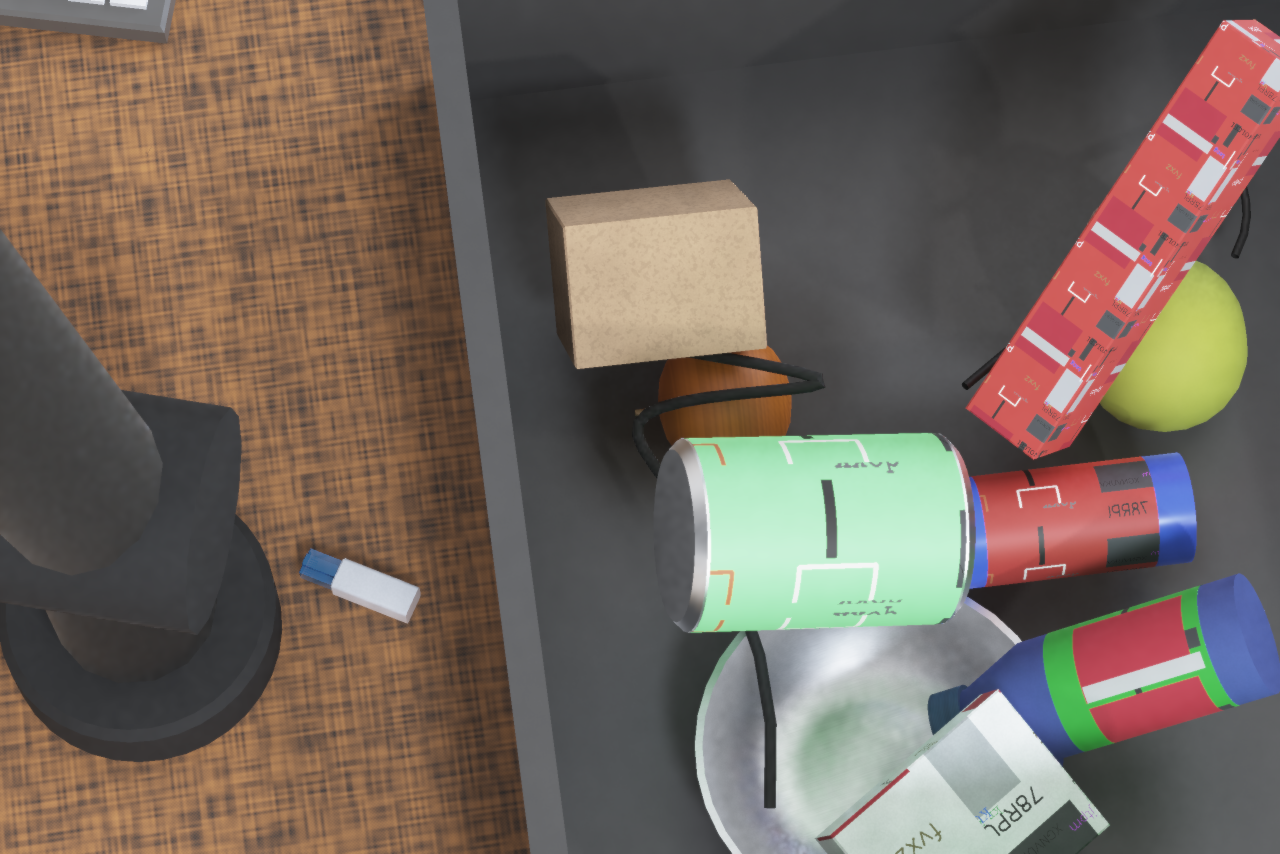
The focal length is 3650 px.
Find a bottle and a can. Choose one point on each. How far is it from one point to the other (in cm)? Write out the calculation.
Bottle: pixel (1133, 669), depth ≈ 139.8 cm
Can: pixel (813, 531), depth ≈ 136.7 cm
Difference across the image ≈ 13.5 cm
Depth difference = 139.8 − 136.7 = 3.1 cm
Distance = √(difference across the image² + depth difference²) = √(13.5² + 3.1²) = 13.9 cm
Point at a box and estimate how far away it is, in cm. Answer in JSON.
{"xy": [972, 795], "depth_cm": 139.7}
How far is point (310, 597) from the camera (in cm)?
152.3
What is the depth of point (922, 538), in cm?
137.7
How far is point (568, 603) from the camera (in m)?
1.518
